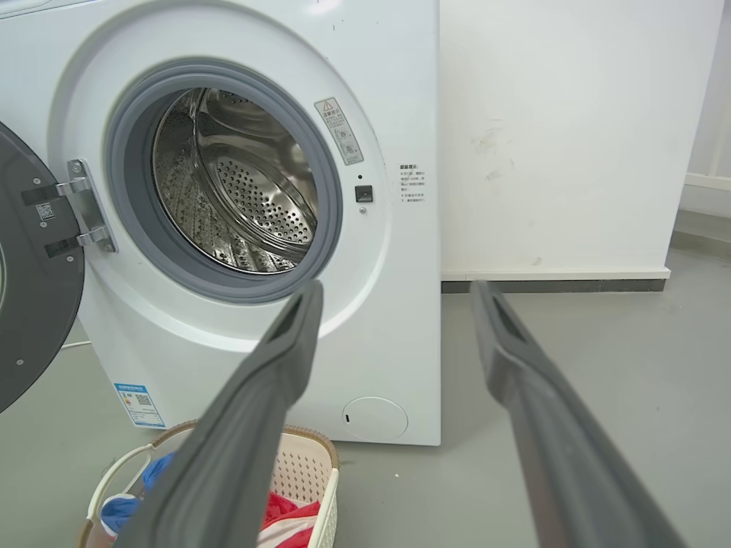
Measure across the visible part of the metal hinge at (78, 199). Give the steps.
True size: about 11.3 cm
Opposite edges: (67, 167), (94, 243)
Apparent size = sqrt((94 - 67)^2 + (243 - 167)^2) = 81 px
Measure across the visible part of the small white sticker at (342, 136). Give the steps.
True size: about 8.1 cm
Opposite edges: (324, 100), (356, 162)
Apparent size = sqrt((356 - 324)^2 + (162 - 100)^2) = 70 px
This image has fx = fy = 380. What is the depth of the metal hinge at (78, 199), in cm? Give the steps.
Distance = focal length * true size / apparent size = 380 * 11.3 / 81 = 53.0 cm
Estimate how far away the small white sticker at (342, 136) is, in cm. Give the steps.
Distance = focal length * true size / apparent size = 380 * 8.1 / 70 = 44.0 cm
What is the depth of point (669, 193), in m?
0.989
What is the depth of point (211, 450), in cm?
6.6
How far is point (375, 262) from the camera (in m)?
0.534
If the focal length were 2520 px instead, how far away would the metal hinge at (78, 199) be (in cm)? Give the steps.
Distance = focal length * true size / apparent size = 2520 * 11.3 / 81 = 351.6 cm
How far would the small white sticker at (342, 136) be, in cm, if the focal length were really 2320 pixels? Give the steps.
Distance = focal length * true size / apparent size = 2320 * 8.1 / 70 = 268.5 cm
